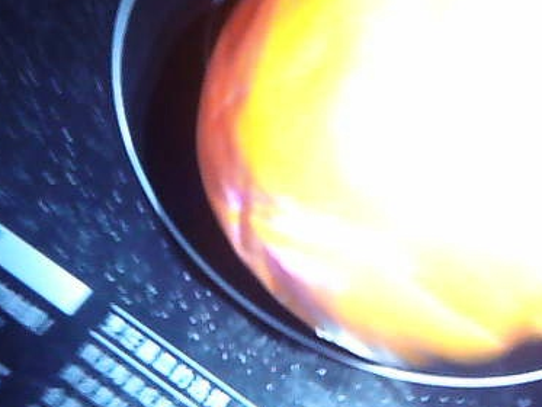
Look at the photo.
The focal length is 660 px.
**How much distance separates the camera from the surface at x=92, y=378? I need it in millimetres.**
131

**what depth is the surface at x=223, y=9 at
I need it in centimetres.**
17.1

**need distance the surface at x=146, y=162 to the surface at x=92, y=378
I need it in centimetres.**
4.7

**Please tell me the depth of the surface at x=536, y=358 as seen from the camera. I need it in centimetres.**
14.6

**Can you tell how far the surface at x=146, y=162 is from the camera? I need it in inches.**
5.9

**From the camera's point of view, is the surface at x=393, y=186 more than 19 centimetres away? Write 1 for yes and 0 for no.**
0

